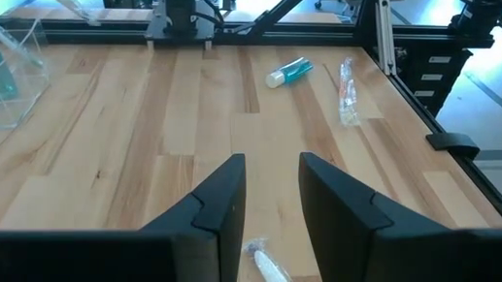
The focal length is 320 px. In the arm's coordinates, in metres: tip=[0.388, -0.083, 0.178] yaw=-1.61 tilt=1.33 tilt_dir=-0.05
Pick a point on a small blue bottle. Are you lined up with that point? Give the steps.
Small blue bottle: pixel (293, 70)
Where the gripper would land if lowered straight down: below the image
Offset right in the image ≈ 0.071 m
Offset up in the image ≈ 0.375 m
Image right, in the arm's axes = (cos(yaw), sin(yaw)) = (cos(-1.61), sin(-1.61)) = (-0.039, -0.999)
Image up, in the arm's axes = (-sin(yaw), cos(yaw)) = (0.999, -0.039)
Move = offset right × image right + offset up × image up = 0.071 × (-0.039, -0.999) + 0.375 × (0.999, -0.039) = (0.372, -0.086) m
Target = tip + move = (0.388, -0.083) + (0.372, -0.086) = (0.760, -0.169) m
Length of the move = √(0.372² + (-0.086)²) = 0.382 m
Lined up (within 0.02 m)? 0.382 ≥ 0.02, so no
